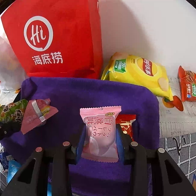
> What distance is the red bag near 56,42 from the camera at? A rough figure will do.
136 mm
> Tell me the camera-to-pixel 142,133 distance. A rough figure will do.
137 mm
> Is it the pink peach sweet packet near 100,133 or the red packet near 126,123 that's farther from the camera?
The red packet
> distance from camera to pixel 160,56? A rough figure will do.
223 mm
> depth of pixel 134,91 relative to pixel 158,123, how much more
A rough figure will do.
44 mm
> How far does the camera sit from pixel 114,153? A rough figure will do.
93 mm
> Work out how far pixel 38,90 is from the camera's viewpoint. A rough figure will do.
231 mm
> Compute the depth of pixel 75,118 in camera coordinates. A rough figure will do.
178 mm
